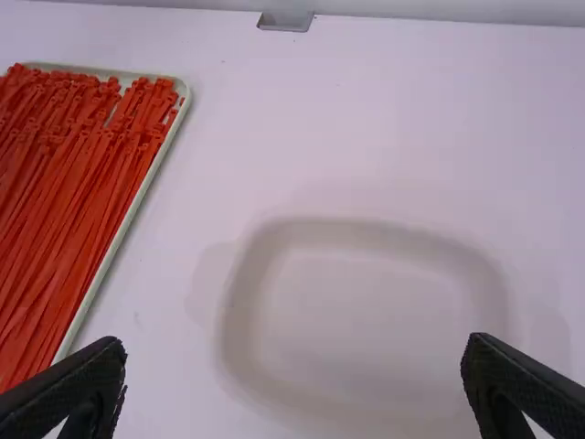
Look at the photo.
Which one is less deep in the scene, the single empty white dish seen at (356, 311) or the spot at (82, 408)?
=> spot at (82, 408)
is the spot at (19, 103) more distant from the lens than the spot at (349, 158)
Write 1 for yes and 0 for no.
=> 1
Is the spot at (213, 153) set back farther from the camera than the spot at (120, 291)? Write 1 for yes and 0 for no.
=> 1
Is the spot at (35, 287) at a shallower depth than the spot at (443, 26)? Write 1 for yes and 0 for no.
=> 1
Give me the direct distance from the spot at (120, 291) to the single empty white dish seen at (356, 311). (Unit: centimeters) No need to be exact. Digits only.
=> 20
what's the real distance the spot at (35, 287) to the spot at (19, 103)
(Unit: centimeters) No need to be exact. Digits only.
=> 24
